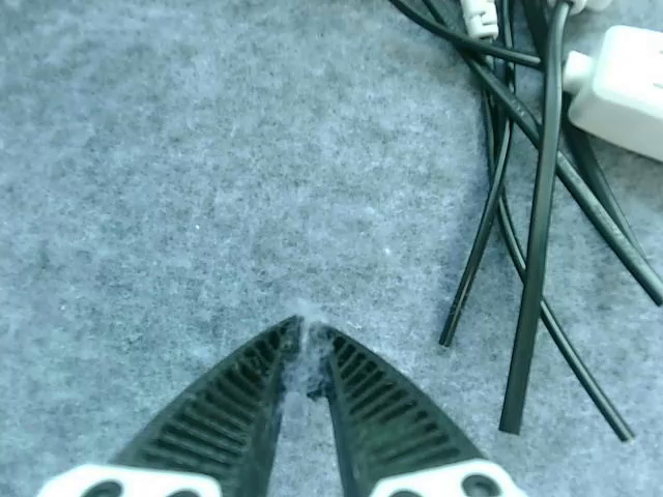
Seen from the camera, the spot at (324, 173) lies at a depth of 15.3 cm.
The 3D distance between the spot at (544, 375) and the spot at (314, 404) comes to 7.1 cm.
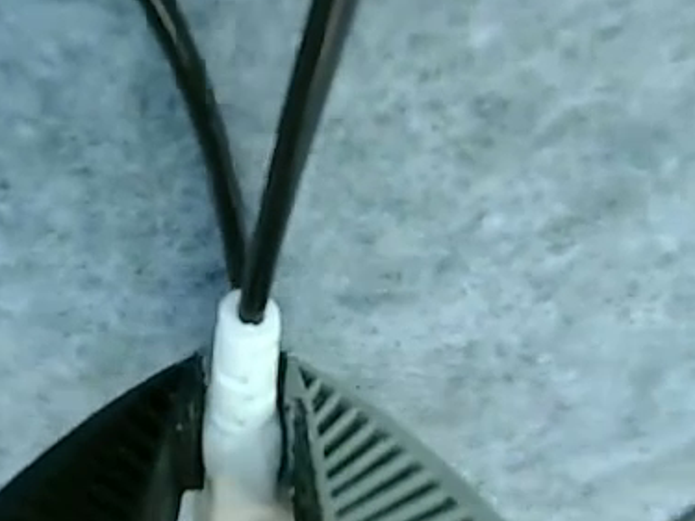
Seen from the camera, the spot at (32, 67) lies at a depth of 9.4 cm.
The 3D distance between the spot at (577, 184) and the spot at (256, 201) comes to 4.2 cm.
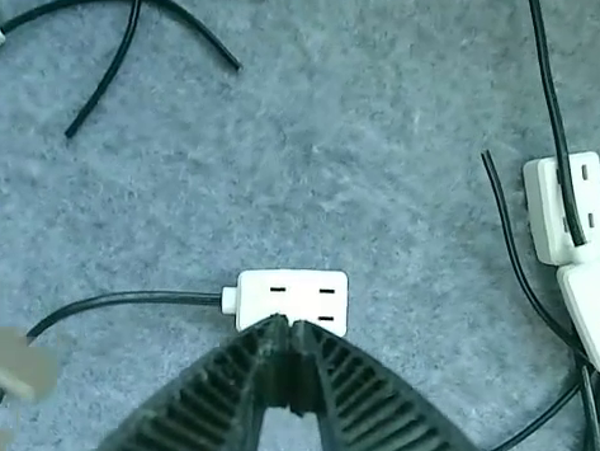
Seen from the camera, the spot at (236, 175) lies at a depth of 27.6 cm.
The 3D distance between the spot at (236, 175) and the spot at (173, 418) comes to 19.1 cm.
